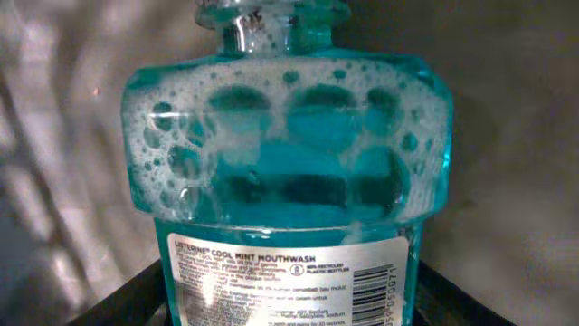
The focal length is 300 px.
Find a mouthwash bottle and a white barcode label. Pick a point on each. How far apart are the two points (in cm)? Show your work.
Mouthwash bottle: pixel (286, 130), depth: about 5.2 cm
White barcode label: pixel (246, 285), depth: about 5.9 cm
Offset in the image plane: about 3.1 cm
Depth offset = 5.9 - 5.2 = 0.7 cm
Straight-line distance = sqrt(offset in the image plane^2 + depth offset^2) = sqrt(3.1^2 + 0.7^2) = 3.2 cm
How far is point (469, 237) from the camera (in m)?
0.10
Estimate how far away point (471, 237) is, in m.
0.10
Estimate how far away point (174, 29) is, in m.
0.09
